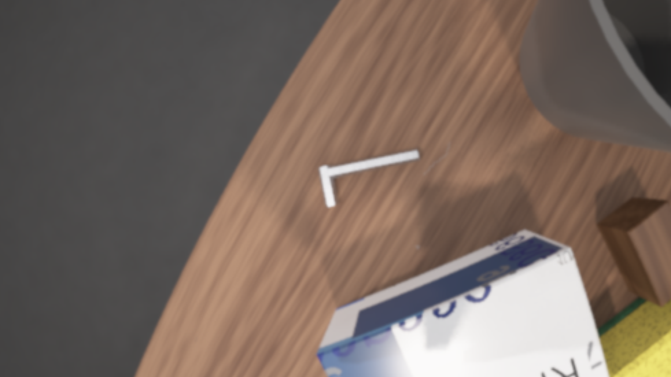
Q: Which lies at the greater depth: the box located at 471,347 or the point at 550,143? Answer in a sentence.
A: Measured from the camera, the farther of the box located at 471,347 and the point at 550,143 is the point at 550,143.
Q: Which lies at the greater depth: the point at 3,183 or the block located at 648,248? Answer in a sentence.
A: Measured from the camera, the farther of the point at 3,183 and the block located at 648,248 is the point at 3,183.
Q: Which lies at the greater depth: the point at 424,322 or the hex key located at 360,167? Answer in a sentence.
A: Measured from the camera, the farther of the point at 424,322 and the hex key located at 360,167 is the hex key located at 360,167.
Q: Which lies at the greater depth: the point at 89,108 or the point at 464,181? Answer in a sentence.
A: Measured from the camera, the farther of the point at 89,108 and the point at 464,181 is the point at 89,108.
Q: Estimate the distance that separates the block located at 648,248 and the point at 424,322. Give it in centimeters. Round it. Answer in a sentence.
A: The point at 424,322 lies at a distance from the block located at 648,248 of about 9 cm.
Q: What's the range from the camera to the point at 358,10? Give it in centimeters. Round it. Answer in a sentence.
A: From the viewpoint of this photo, the point at 358,10 is 17 cm away.
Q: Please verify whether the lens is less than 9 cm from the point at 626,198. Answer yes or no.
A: No.
